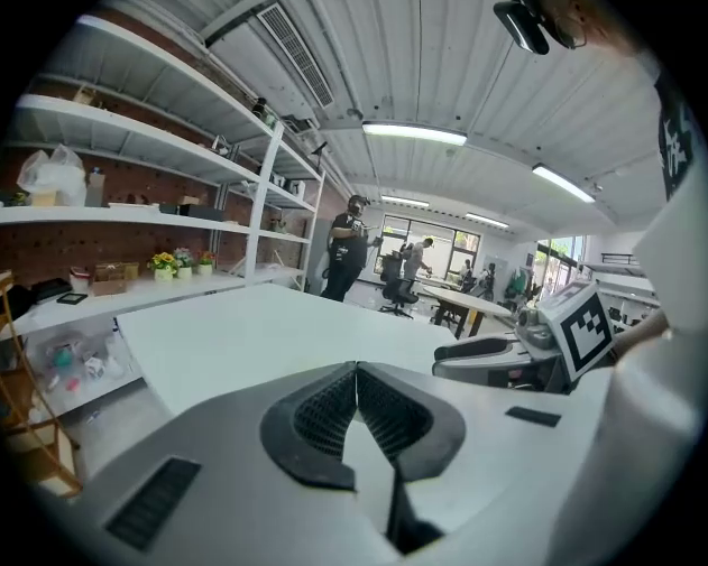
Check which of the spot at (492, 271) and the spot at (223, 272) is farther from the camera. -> spot at (492, 271)
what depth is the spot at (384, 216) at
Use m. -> 5.20
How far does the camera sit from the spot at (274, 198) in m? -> 1.69
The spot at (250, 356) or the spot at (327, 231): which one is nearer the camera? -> spot at (250, 356)
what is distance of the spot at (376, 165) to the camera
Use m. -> 2.98
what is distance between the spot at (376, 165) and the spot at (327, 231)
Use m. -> 1.73
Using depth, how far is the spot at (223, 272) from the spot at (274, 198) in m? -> 0.99
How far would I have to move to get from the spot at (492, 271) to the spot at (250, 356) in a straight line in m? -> 5.58
